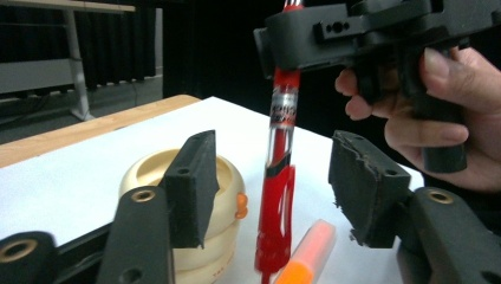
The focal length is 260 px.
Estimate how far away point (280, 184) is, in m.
0.115
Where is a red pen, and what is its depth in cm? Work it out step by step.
Position in the image: (273, 233)
Endpoints: (265, 175), (294, 177)
Size in the image = √((294 - 265)² + (177 - 175)²) = 29 px
Real size ≈ 1.3 cm
Distance from the camera = focal length · real size / size in the image = 260 · 1.3 / 29 = 11.7 cm
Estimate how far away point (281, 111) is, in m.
0.116
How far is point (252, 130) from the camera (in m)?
0.536
